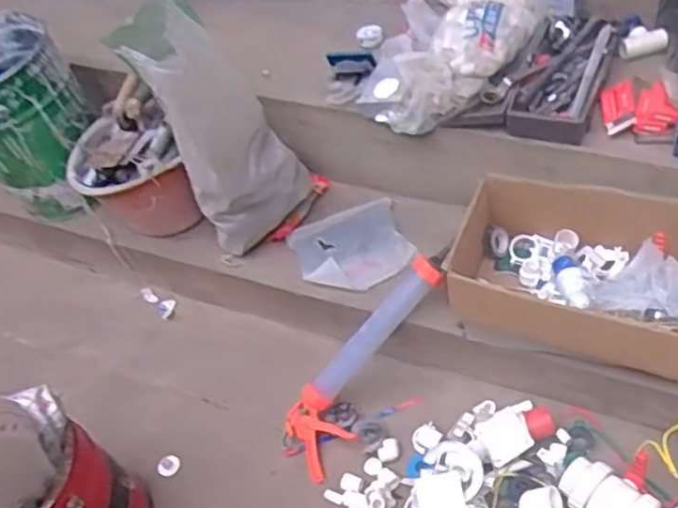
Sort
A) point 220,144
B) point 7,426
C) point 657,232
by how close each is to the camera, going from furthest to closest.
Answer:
1. point 220,144
2. point 657,232
3. point 7,426

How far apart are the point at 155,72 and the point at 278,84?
1.623 ft

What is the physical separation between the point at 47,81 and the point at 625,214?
44.72 inches

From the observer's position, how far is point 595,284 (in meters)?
1.21

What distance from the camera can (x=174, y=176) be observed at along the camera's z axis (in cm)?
153.4

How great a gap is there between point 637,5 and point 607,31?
0.30 metres

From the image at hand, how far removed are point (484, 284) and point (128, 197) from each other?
2.701 feet

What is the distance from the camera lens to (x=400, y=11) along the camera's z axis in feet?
5.30

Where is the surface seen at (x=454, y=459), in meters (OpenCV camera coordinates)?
(0.210, 0.375, 1.252)

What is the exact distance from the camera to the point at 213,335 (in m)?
1.75

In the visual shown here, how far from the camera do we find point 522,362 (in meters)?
1.42

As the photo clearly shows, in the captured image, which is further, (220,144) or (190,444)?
(190,444)

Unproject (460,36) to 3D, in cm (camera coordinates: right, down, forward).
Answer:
(23.7, -41.2, 139.7)

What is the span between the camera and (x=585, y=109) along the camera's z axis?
1311 millimetres

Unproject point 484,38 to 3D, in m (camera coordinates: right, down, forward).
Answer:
(0.281, -0.409, 1.391)

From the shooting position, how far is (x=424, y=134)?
4.591ft

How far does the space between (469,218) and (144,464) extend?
952mm

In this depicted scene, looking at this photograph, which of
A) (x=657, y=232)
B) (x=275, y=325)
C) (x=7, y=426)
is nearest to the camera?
(x=7, y=426)

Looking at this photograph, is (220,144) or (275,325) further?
(275,325)

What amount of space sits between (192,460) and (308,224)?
60.8cm

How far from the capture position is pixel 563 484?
1.18 m

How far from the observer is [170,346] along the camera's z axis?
1.77 meters
